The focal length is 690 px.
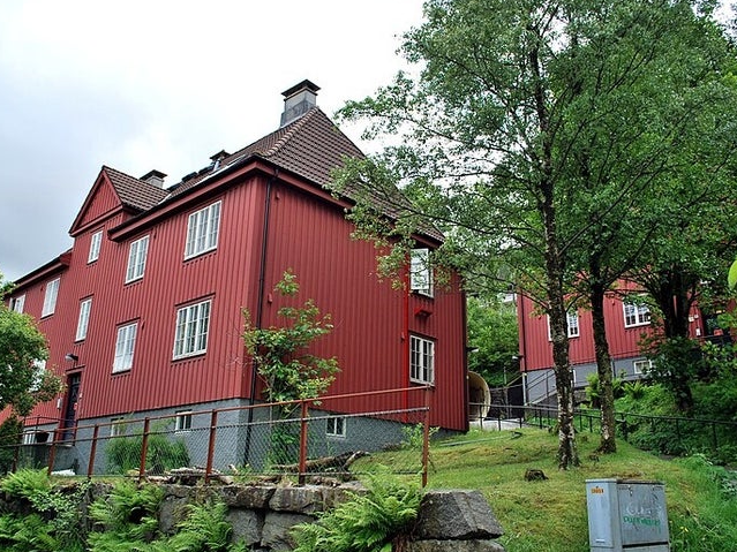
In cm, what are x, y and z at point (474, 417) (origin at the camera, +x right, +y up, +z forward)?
(359, -480, 2317)

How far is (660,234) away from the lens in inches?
479

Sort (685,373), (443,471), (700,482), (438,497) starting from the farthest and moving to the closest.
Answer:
(685,373) → (443,471) → (700,482) → (438,497)

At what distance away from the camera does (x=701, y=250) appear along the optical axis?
13.2 meters

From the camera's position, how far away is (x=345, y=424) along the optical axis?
52.2ft

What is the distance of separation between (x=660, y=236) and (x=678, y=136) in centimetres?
183

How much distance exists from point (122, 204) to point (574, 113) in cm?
1520

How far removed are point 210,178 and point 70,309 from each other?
900cm

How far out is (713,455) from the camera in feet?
45.4

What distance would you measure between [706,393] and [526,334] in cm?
1374

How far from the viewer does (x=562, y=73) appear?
39.9ft

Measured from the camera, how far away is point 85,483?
40.8ft

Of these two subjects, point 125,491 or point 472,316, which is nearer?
point 125,491

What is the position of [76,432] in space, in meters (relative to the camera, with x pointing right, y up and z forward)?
(-8.50, -4.57, 20.14)

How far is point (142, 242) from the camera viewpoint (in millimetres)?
19947

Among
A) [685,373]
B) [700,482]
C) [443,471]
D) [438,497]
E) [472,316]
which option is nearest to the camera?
[438,497]

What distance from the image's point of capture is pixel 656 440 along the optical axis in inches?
596

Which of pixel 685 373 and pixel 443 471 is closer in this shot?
pixel 443 471

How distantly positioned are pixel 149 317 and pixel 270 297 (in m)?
4.52

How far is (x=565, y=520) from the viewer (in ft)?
26.5

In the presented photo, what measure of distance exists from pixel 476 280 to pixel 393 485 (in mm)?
7337

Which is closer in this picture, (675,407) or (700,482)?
(700,482)

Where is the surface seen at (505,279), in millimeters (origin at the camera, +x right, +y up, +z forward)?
(2872, -72, 14308)
